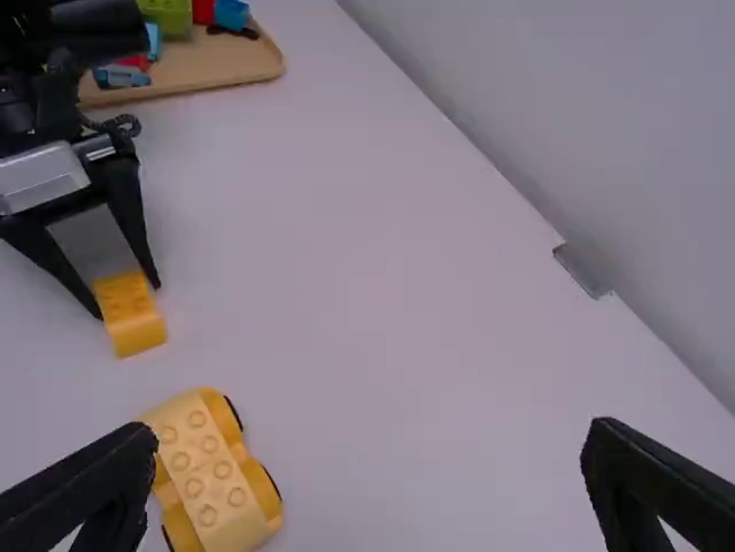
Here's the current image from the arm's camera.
1. Output the position of the yellow toy car relative to the camera: x, y, z in inches, axes x right, y down, z forward.
[-3.1, 4.4, 9.2]
